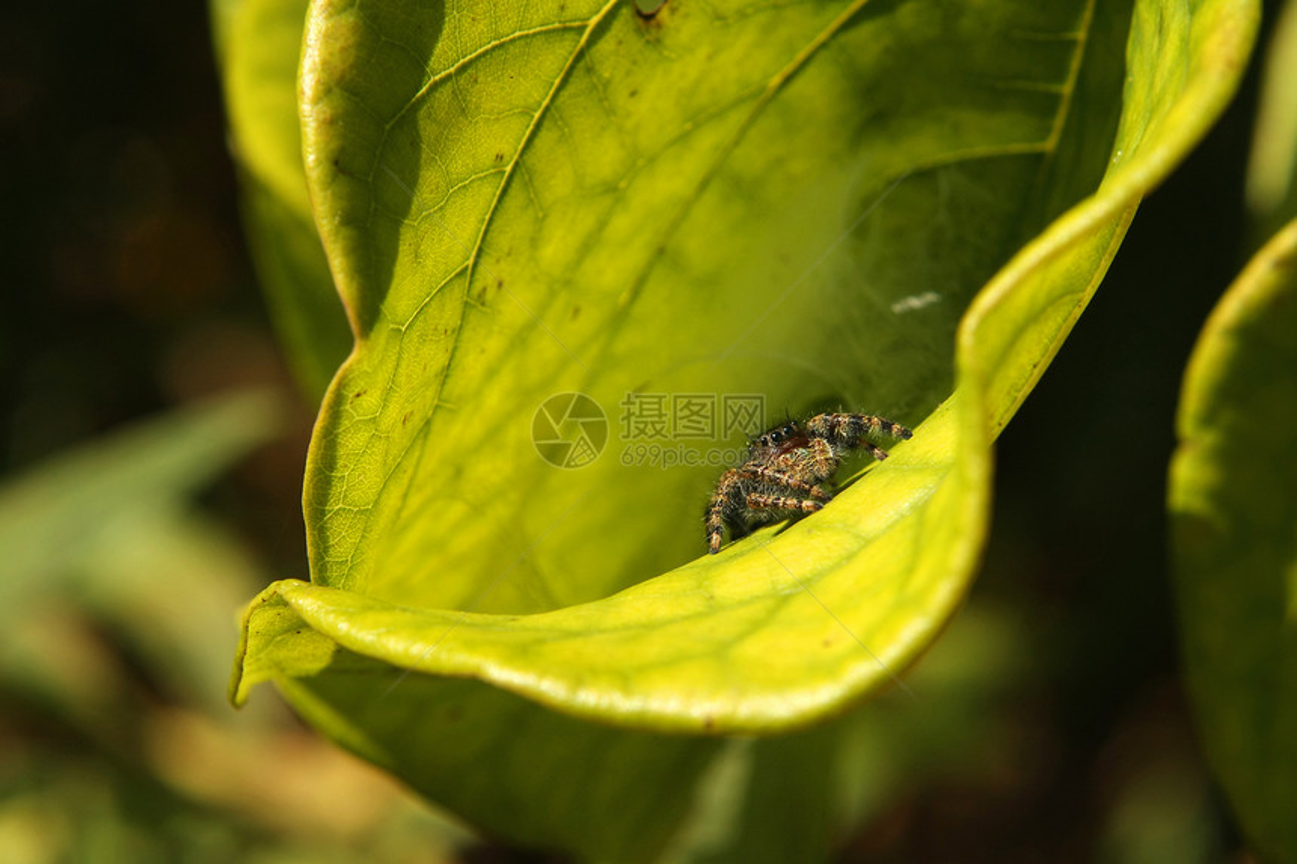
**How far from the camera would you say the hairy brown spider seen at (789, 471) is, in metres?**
Its depth is about 0.104 m.

